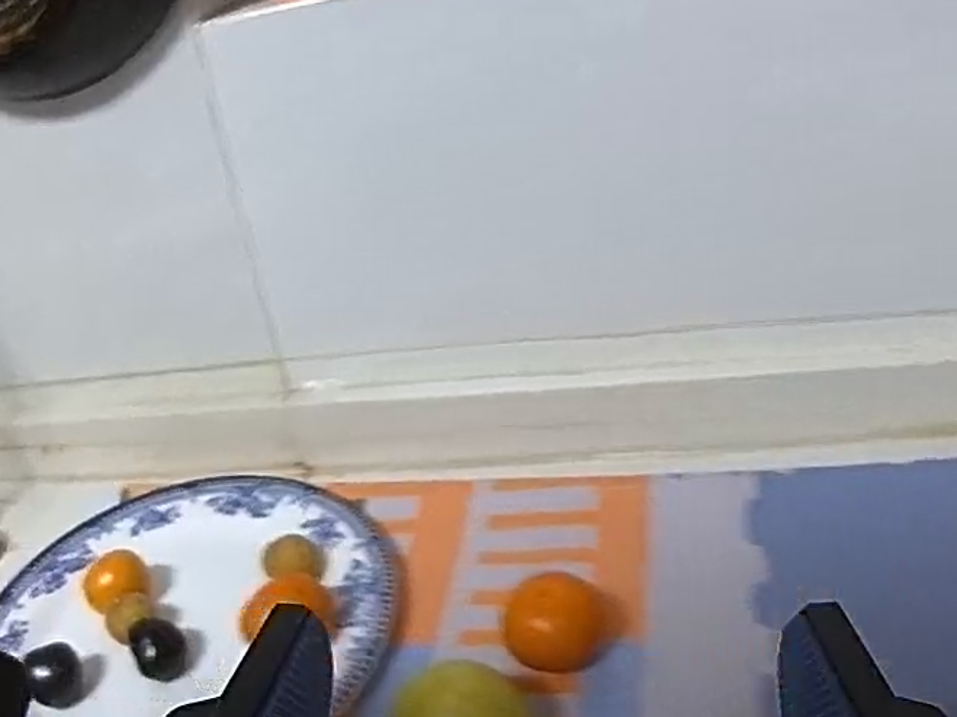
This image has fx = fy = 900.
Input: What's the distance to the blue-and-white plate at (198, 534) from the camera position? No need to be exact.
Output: around 43 cm
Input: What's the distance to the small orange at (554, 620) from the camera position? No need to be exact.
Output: around 32 cm
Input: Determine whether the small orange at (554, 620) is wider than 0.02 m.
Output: yes
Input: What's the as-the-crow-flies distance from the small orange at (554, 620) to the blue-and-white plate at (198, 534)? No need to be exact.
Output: around 21 cm
